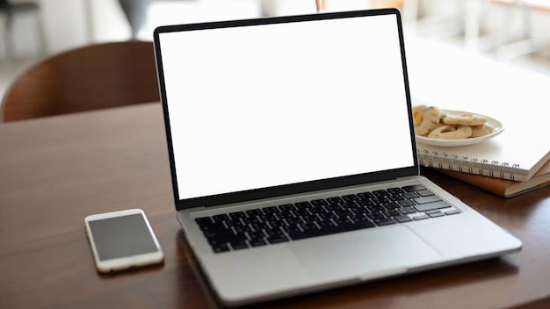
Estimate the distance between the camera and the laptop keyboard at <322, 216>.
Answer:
104.7 cm
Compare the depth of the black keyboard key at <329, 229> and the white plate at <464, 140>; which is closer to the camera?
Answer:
The black keyboard key
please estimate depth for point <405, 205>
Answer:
107.2 cm
